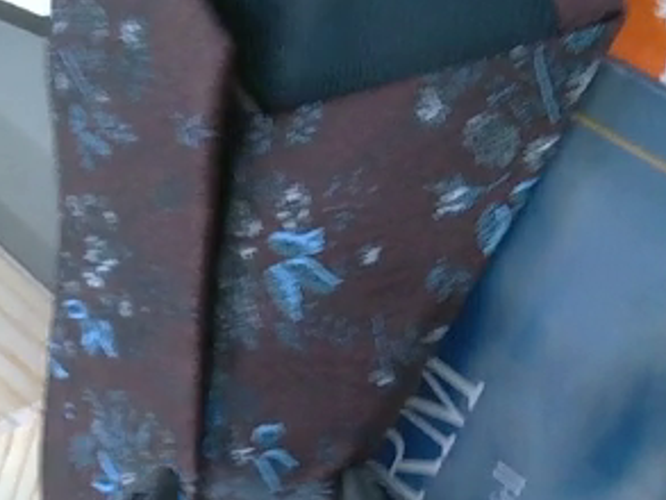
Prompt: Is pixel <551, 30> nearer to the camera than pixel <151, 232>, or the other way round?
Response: Pixel <551, 30>.

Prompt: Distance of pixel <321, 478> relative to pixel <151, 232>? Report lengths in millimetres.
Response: 47 mm.

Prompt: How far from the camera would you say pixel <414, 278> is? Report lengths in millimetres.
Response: 123 mm.

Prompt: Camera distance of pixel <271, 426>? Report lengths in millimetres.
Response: 137 mm.

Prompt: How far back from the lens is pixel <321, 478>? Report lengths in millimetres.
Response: 140 mm.

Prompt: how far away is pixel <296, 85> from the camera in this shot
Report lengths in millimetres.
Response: 118 mm.

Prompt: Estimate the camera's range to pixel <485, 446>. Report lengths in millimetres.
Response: 130 mm.

